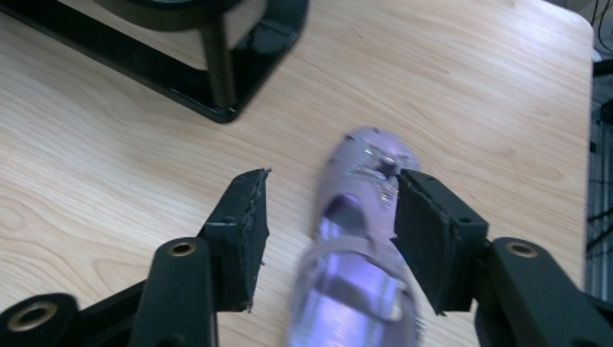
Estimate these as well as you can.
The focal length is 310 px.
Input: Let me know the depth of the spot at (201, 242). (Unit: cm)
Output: 7.1 centimetres
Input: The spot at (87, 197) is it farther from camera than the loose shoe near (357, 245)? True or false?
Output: True
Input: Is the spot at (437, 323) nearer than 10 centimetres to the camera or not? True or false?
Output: False
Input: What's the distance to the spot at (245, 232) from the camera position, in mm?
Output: 76 millimetres
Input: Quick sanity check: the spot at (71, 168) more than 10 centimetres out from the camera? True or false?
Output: True
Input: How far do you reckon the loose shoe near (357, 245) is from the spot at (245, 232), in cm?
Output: 8.9 centimetres
